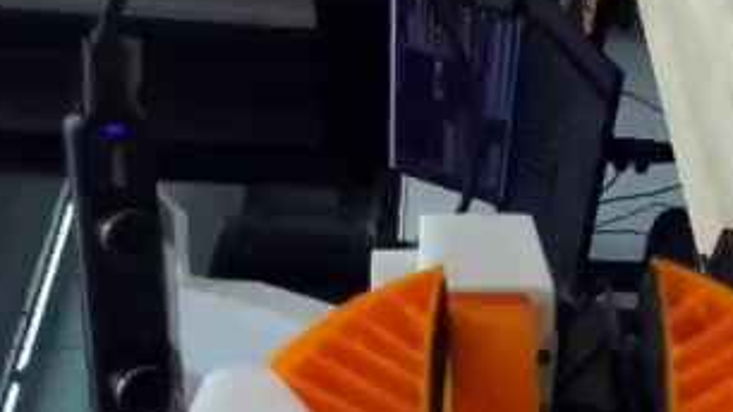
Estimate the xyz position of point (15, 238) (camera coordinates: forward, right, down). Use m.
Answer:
(3.142, -1.126, 0.110)

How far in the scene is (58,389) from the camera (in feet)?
9.505

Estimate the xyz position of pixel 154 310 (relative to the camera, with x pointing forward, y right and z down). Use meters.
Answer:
(0.351, -0.078, 0.040)

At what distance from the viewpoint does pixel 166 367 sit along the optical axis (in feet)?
1.174

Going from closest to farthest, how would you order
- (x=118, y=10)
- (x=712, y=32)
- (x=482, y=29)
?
(x=118, y=10), (x=712, y=32), (x=482, y=29)

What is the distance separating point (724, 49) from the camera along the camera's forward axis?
51.5 centimetres

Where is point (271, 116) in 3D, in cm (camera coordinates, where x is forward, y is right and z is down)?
(314.6, -31.2, -30.9)

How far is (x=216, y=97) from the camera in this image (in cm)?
318.9

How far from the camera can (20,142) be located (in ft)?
10.398

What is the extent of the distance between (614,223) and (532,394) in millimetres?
2666

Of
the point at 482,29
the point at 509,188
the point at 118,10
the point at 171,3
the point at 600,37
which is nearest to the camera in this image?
the point at 118,10

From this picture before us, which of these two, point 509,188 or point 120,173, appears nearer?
point 120,173

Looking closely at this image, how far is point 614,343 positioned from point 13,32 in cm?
328.4

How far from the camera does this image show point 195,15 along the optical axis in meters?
3.071

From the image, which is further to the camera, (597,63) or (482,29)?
(482,29)

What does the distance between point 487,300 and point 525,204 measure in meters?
1.014

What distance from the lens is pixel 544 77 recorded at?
107.7 centimetres

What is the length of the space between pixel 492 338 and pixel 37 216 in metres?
3.194

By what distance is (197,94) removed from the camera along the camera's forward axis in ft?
10.491

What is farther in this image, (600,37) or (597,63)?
(600,37)

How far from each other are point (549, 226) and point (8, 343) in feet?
7.495

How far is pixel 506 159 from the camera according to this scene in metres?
1.241

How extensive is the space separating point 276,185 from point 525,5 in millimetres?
2162
